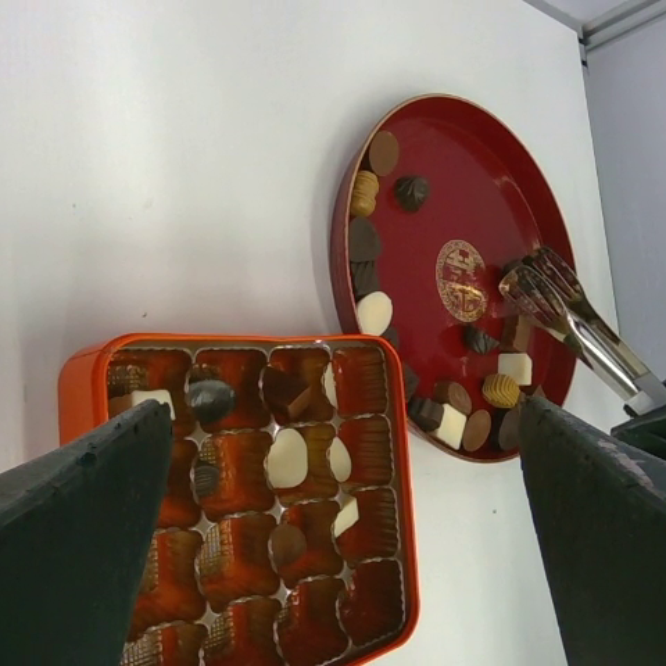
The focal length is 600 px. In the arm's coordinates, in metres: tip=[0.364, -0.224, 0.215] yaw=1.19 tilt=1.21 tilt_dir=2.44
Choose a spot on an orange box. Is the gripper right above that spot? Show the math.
Orange box: at (339, 611)
Spot straight below the gripper: (87, 437)
Offset right in the image: about 0.135 m
Offset up in the image: about -0.096 m
Image right, in the arm's axes = (cos(yaw), sin(yaw)) = (cos(1.19), sin(1.19)) = (0.372, 0.928)
Image up, in the arm's axes = (-sin(yaw), cos(yaw)) = (-0.928, 0.372)
Move = offset right * image right + offset up * image up = 0.135 * (0.372, 0.928) + (-0.096) * (-0.928, 0.372) = (0.139, 0.090) m
Target = tip + move = (0.364, -0.224) + (0.139, 0.090) = (0.503, -0.134) m
Distance to move = sqrt(0.139^2 + 0.090^2) = 0.166 m
Lined up (within 0.02 m)? 0.166 >= 0.02, so no
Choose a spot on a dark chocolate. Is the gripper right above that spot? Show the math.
Dark chocolate: at (412, 188)
Spot straight below the gripper: (87, 437)
Offset right in the image: about 0.218 m
Offset up in the image: about 0.194 m
Image right, in the arm's axes = (cos(yaw), sin(yaw)) = (cos(1.19), sin(1.19)) = (0.372, 0.928)
Image up, in the arm's axes = (-sin(yaw), cos(yaw)) = (-0.928, 0.372)
Move = offset right * image right + offset up * image up = 0.218 * (0.372, 0.928) + 0.194 * (-0.928, 0.372) = (-0.099, 0.274) m
Target = tip + move = (0.364, -0.224) + (-0.099, 0.274) = (0.265, 0.050) m
Distance to move = sqrt((-0.099)^2 + 0.274^2) = 0.291 m
Lined up (within 0.02 m)? 0.291 >= 0.02, so no
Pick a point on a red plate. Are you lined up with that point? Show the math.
Red plate: at (490, 215)
Spot straight below the gripper: (87, 437)
Offset right in the image: about 0.333 m
Offset up in the image: about 0.207 m
Image right, in the arm's axes = (cos(yaw), sin(yaw)) = (cos(1.19), sin(1.19)) = (0.372, 0.928)
Image up, in the arm's axes = (-sin(yaw), cos(yaw)) = (-0.928, 0.372)
Move = offset right * image right + offset up * image up = 0.333 * (0.372, 0.928) + 0.207 * (-0.928, 0.372) = (-0.068, 0.386) m
Target = tip + move = (0.364, -0.224) + (-0.068, 0.386) = (0.296, 0.162) m
Distance to move = sqrt((-0.068)^2 + 0.386^2) = 0.392 m
Lined up (within 0.02 m)? 0.392 >= 0.02, so no
